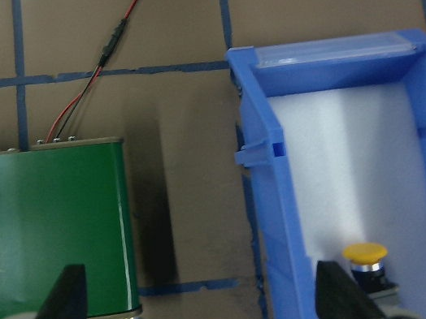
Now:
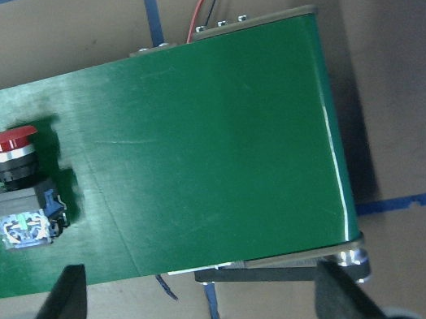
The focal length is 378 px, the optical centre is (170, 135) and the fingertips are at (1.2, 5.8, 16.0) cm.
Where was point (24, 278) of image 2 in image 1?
out of view
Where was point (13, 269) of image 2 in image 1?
out of view
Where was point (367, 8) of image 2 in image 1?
[178, 138]
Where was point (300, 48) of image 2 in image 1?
[106, 165]
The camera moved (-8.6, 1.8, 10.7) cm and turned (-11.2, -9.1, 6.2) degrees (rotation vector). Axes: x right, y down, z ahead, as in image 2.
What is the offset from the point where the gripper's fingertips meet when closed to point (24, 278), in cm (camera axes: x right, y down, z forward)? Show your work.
Same point in image 1: out of view, so can't triangulate
Depth by eye ≈ 27.8 cm
Right of the camera = (x - centre x) · depth / focal length = (24 - 170) · 27.8 / 378 = -10.7 cm
Down from the camera = (y - centre y) · depth / focal length = (278 - 135) · 27.8 / 378 = 10.5 cm
Offset = (right, down, depth) - fingertips = (-10.7, 10.5, 27.8) - (1.2, 5.8, 16.0) = (-11.9, 4.7, 11.8) cm
Between the fingers? no
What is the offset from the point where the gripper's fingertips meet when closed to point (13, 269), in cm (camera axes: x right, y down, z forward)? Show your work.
Same point in image 1: out of view, so can't triangulate
Depth by eye ≈ 27.9 cm
Right of the camera = (x - centre x) · depth / focal length = (13 - 170) · 27.9 / 378 = -11.6 cm
Down from the camera = (y - centre y) · depth / focal length = (269 - 135) · 27.9 / 378 = 9.9 cm
Offset = (right, down, depth) - fingertips = (-11.6, 9.9, 27.9) - (1.2, 5.8, 16.0) = (-12.8, 4.1, 11.9) cm
Between the fingers? no
